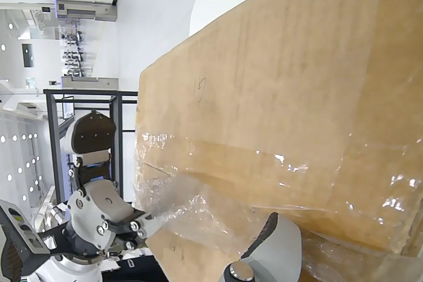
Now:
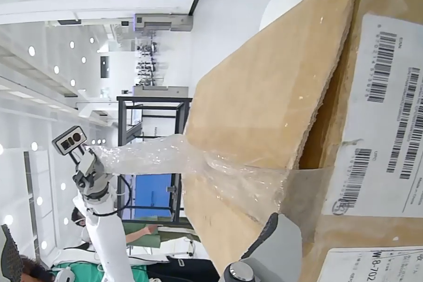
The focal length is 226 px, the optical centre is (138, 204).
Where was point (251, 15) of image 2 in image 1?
[178, 7]
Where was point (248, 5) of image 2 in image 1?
out of view
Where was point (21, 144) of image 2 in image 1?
out of view
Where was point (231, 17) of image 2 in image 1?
[159, 8]
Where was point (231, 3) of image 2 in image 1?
out of view
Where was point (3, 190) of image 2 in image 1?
out of view
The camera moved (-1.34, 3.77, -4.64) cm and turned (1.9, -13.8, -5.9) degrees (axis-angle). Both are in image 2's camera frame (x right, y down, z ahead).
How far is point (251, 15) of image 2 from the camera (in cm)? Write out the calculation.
Match in image 1: (178, 7)
Lens distortion: too large to triangulate
Estimated depth ≈ 185.0 cm
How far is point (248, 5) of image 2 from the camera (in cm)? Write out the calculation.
Match in image 1: out of view, so can't triangulate
Estimated depth ≈ 190.9 cm
